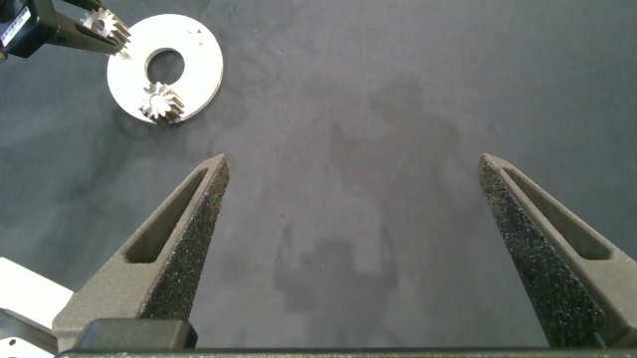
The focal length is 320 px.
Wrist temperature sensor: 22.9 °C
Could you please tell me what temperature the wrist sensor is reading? 22.9 °C
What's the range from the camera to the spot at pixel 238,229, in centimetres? 35.8 cm
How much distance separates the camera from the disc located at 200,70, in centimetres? 38.0 cm
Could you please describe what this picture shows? A robot's gripper is held over a dark, plain surface, with a pale round plate carrying small gears at the upper left, where part of another dark device reaches in.
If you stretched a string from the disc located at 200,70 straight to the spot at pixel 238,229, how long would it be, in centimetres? 19.3 cm
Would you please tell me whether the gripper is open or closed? It is open
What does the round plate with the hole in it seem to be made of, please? Possibly metal or plastic
